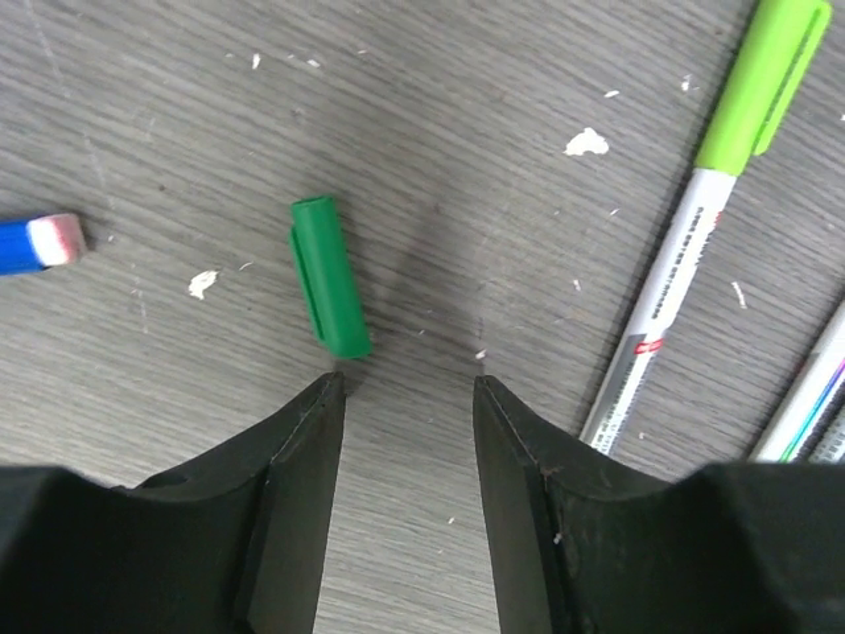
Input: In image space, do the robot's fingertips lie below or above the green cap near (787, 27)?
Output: Below.
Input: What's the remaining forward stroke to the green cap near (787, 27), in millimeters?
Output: 42 millimeters.
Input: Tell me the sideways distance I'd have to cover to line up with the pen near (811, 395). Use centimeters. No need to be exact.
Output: 12 centimeters to the right.
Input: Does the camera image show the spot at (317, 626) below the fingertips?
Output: Yes.
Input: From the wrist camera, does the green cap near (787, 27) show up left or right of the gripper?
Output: Right.
